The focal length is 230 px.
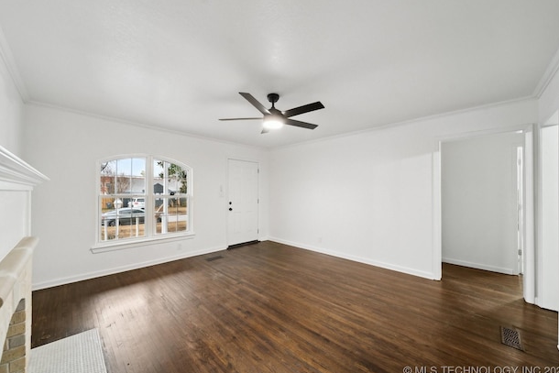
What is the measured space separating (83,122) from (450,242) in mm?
6766

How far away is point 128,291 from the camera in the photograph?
10.2ft

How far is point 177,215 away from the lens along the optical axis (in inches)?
182

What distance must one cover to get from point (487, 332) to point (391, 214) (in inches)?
79.3

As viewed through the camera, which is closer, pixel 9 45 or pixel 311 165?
pixel 9 45

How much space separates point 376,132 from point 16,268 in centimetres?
468

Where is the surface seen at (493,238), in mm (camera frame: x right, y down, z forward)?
(3728, 912, 3969)

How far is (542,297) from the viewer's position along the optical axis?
8.86 ft

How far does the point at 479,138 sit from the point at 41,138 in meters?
7.03

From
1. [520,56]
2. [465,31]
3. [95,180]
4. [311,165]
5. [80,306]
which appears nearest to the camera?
[465,31]

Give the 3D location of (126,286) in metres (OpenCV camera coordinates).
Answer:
(-2.25, 1.46, 3.28)

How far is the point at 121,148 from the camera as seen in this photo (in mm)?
3866

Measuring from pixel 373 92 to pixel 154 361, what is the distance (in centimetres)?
350

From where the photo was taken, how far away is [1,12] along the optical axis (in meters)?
1.52

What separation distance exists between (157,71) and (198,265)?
129 inches

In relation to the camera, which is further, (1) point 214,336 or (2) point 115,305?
(2) point 115,305

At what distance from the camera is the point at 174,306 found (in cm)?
272

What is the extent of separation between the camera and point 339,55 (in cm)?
199

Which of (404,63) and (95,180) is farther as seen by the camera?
(95,180)

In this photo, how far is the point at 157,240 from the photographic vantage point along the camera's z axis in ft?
13.9

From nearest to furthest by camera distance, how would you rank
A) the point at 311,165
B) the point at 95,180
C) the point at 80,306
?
the point at 80,306
the point at 95,180
the point at 311,165

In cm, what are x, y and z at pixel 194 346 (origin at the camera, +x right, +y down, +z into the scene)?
(-77, 145, 204)

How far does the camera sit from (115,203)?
388 cm
